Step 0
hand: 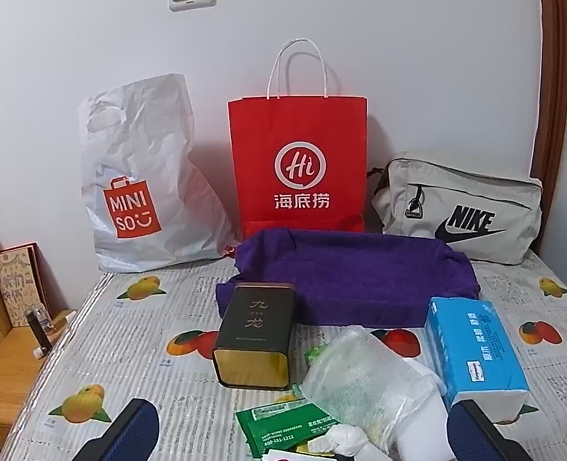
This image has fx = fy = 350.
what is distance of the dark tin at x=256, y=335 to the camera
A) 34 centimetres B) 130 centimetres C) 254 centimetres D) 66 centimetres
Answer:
A
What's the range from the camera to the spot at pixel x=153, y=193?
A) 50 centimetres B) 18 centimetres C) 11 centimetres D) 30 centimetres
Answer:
A
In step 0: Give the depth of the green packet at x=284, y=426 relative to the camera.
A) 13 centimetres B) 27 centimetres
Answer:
B
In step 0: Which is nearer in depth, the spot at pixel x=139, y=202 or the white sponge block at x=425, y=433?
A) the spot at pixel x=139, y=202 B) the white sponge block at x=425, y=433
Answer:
B
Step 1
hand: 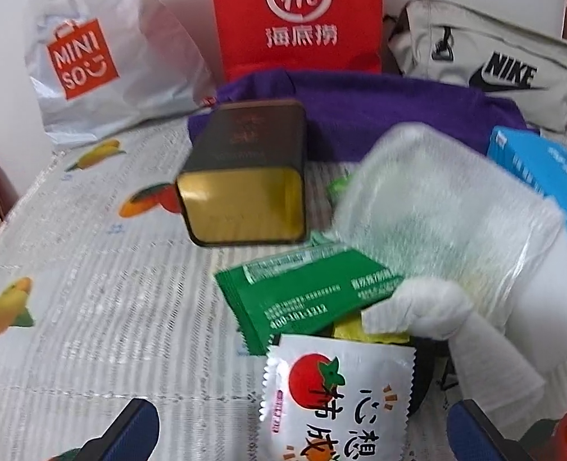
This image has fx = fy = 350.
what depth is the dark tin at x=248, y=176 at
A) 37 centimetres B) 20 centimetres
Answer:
B
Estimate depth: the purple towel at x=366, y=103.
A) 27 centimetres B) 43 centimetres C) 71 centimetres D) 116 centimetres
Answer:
B
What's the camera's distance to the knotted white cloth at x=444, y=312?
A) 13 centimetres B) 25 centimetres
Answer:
A
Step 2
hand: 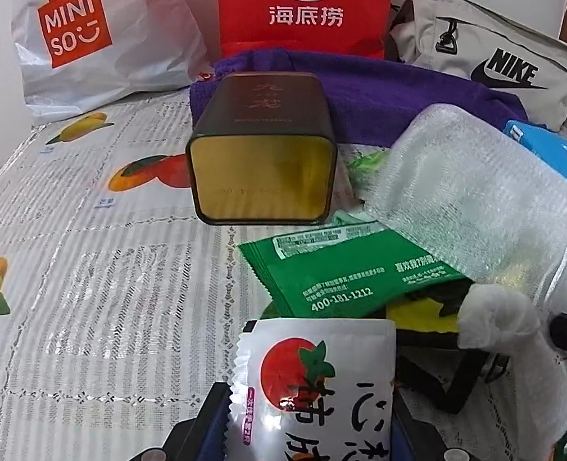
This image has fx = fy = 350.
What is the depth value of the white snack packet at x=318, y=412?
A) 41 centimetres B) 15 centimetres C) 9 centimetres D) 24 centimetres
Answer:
C
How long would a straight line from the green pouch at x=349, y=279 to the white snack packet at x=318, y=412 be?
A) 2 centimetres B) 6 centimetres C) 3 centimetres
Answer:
B
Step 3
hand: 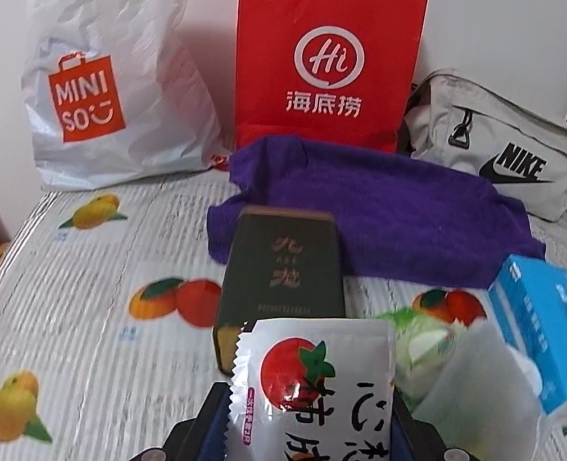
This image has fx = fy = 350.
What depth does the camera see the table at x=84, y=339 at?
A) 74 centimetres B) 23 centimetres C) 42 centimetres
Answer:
B
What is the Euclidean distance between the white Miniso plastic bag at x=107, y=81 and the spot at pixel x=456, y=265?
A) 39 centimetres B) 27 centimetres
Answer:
A
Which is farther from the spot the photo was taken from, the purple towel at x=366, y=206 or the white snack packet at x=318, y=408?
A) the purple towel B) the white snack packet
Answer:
A
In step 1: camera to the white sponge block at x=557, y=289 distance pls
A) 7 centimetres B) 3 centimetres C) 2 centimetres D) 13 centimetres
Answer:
D
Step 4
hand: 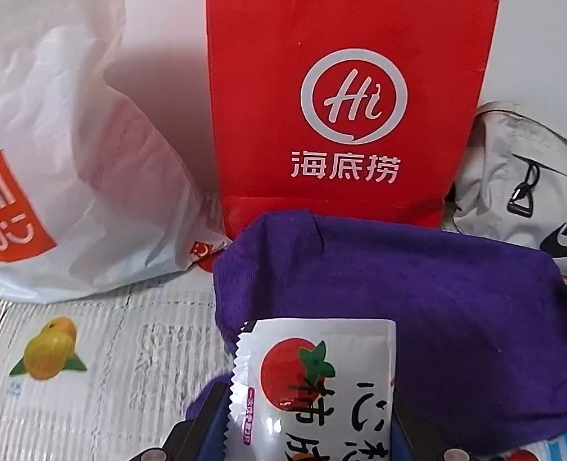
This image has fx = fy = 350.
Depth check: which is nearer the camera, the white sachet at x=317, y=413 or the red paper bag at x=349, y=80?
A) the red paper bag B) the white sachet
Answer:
B
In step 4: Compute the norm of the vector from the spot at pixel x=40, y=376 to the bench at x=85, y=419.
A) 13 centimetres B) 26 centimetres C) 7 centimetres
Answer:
C
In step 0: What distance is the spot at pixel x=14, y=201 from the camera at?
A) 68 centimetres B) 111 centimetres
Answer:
A
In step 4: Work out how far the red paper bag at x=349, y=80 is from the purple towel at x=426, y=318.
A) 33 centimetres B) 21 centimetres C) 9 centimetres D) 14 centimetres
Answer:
B
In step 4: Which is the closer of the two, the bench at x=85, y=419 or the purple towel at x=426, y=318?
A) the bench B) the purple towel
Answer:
A
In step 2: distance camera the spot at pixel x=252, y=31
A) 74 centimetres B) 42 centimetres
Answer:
B
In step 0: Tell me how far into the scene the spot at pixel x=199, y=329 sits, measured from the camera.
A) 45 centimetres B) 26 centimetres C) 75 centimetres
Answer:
A
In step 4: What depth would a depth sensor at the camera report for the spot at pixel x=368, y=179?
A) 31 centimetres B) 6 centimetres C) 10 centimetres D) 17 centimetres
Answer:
A
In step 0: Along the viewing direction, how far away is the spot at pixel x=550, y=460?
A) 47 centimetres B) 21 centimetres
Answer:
B
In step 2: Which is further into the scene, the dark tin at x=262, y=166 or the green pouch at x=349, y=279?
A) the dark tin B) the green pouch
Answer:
A
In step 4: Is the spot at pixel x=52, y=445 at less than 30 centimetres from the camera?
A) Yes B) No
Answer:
A
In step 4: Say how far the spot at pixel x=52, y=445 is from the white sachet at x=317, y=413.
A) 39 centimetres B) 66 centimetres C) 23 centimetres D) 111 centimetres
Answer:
C
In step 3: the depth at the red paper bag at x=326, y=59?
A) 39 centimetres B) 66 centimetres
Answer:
A
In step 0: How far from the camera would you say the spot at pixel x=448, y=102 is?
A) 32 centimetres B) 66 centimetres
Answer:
B
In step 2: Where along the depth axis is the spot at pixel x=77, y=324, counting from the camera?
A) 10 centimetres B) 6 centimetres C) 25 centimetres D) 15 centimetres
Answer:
D
